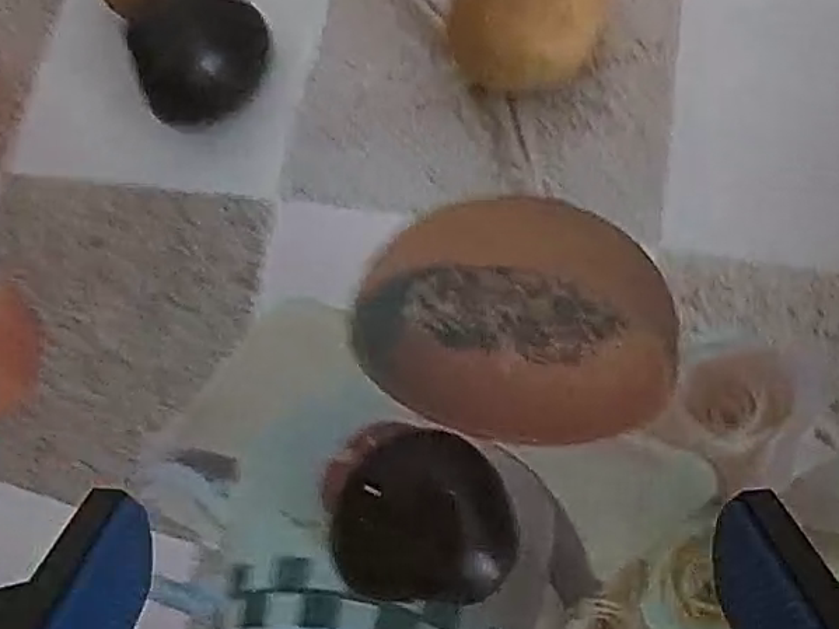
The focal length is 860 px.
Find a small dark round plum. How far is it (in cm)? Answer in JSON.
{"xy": [200, 46], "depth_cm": 14.3}
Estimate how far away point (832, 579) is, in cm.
8.5
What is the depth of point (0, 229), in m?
0.165
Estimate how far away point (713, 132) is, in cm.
13.8
